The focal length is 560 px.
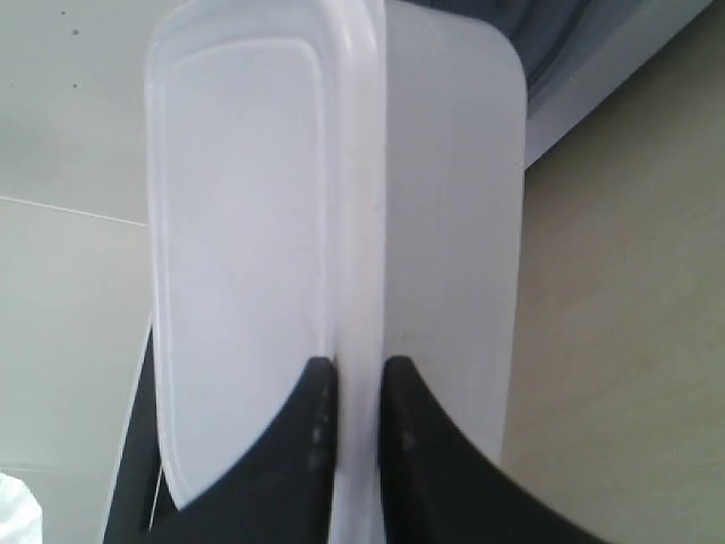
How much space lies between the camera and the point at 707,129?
302 mm

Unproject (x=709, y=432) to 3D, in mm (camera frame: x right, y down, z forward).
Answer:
(165, 87, 266)

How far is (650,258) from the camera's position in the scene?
0.321 metres

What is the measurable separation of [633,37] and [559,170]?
121 millimetres

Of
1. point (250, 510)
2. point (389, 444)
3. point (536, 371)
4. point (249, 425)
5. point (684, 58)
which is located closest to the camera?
point (250, 510)

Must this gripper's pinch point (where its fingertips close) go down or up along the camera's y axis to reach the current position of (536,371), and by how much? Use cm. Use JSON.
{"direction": "down", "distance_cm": 5.4}

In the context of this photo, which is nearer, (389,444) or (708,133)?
(389,444)

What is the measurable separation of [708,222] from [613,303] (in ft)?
0.241

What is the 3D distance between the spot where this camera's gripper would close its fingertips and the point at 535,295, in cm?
32.2

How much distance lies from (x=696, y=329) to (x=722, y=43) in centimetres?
15.5

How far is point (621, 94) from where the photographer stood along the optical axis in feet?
1.219

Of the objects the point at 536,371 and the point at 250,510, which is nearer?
the point at 250,510

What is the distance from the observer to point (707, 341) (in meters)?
0.277

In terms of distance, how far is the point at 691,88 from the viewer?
31.8 cm

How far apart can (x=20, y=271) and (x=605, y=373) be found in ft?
2.638

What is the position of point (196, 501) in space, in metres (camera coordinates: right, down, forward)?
(-0.020, 0.030, 0.067)

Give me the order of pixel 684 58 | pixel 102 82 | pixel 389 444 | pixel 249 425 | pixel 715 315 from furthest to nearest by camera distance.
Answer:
1. pixel 102 82
2. pixel 684 58
3. pixel 715 315
4. pixel 249 425
5. pixel 389 444

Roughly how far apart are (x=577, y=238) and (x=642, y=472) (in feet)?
0.497

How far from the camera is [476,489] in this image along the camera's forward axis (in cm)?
7.1

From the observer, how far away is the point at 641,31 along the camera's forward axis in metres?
0.309

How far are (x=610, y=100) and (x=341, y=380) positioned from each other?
342mm

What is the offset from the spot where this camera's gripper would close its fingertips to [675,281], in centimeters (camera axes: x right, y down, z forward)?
(17.0, -1.4, 18.2)

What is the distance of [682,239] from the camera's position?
0.303 meters

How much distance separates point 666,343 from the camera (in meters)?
0.300

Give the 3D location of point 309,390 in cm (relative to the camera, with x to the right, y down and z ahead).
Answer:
(-0.9, 2.5, 9.9)

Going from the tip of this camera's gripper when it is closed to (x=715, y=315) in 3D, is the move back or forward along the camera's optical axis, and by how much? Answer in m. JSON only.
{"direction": "forward", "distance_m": 0.156}
